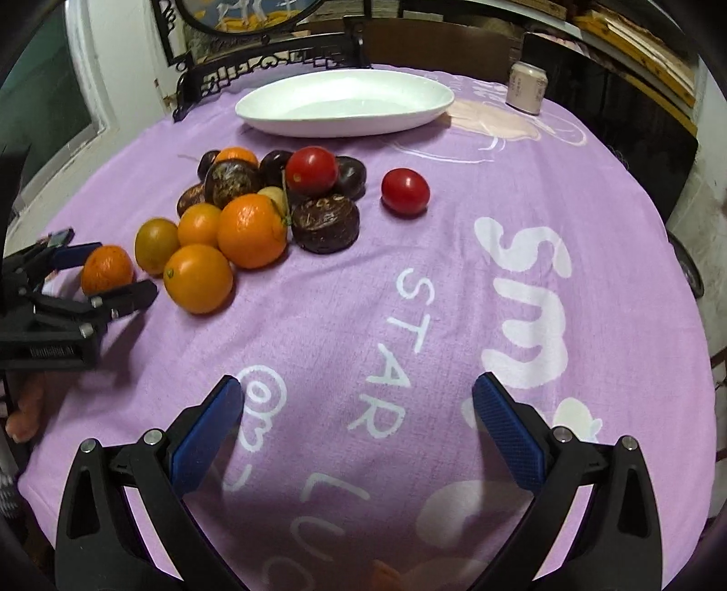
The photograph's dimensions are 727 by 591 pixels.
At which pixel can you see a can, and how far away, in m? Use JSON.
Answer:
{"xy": [525, 89], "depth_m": 0.300}

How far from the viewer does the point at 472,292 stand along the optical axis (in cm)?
13.9

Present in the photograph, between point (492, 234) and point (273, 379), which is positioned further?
point (492, 234)

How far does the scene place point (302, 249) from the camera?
158 mm

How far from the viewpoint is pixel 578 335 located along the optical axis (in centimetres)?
11.8

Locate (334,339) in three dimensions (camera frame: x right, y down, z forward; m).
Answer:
(-0.012, 0.019, 0.127)

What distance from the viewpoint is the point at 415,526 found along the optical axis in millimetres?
79

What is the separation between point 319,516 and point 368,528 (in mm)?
20

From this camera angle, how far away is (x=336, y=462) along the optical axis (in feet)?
0.32

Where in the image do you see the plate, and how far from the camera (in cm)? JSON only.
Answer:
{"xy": [346, 107], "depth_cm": 28.7}

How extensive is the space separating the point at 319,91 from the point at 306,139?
17.0cm

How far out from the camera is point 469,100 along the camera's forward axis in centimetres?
33.3

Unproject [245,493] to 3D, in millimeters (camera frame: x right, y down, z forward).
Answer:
(-47, 80, 87)

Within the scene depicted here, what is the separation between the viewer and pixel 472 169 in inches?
8.17

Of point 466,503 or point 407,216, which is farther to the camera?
point 407,216

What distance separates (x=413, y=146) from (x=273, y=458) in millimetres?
258

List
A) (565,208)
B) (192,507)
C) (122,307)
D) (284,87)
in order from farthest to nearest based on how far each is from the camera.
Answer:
1. (284,87)
2. (565,208)
3. (122,307)
4. (192,507)

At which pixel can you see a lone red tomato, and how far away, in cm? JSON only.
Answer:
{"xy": [405, 191], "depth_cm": 15.8}

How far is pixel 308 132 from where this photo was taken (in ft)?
0.68

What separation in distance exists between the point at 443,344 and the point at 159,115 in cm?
162.2
